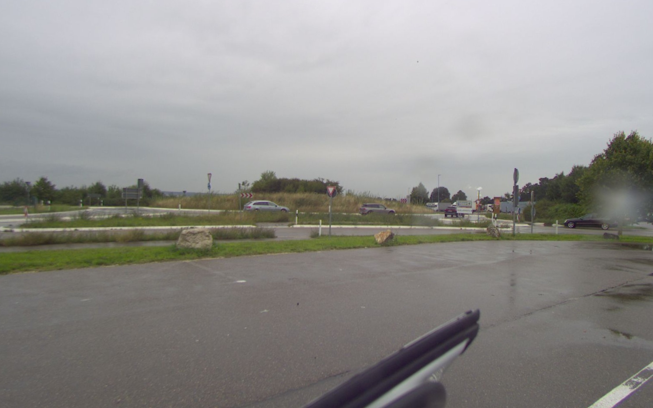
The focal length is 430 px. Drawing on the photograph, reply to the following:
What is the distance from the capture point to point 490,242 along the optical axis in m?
14.5

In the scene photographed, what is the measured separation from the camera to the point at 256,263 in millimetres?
9135

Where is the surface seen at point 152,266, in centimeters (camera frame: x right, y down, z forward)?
(-341, 119, 860)

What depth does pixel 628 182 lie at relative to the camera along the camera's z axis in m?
21.7

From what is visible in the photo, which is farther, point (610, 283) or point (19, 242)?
point (19, 242)

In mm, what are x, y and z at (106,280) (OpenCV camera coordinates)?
(-3630, 1211, 7268)

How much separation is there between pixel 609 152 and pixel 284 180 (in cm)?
4949

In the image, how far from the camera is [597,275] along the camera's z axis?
8654 mm

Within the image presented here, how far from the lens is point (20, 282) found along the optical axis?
6964mm

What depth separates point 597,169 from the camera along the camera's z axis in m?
23.0

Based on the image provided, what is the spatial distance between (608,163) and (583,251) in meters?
12.4

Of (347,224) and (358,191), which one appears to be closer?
(347,224)

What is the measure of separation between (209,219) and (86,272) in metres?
26.1

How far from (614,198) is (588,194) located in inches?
49.8

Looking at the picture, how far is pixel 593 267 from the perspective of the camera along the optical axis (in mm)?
9718

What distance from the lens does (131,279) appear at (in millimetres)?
7305

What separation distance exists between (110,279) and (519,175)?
16.1 meters

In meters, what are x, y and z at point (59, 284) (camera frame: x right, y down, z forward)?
(-4.20, 1.22, 6.95)

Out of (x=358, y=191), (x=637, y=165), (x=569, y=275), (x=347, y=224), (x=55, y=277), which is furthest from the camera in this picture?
(x=358, y=191)

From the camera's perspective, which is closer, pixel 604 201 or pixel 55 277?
pixel 55 277

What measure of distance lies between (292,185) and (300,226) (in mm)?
33922

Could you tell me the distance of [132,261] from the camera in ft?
30.3

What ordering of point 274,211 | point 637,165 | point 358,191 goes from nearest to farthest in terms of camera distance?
point 637,165
point 274,211
point 358,191
